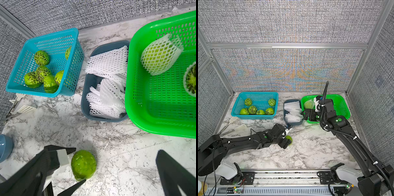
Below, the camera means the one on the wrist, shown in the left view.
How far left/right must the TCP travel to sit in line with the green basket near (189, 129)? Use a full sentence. To be in line with the green basket near (189, 129), the fingertips should slide 6.1 in right.
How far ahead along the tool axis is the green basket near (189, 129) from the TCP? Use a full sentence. The remaining forward travel before the fingers are even with the green basket near (189, 129) is 3.7 in.
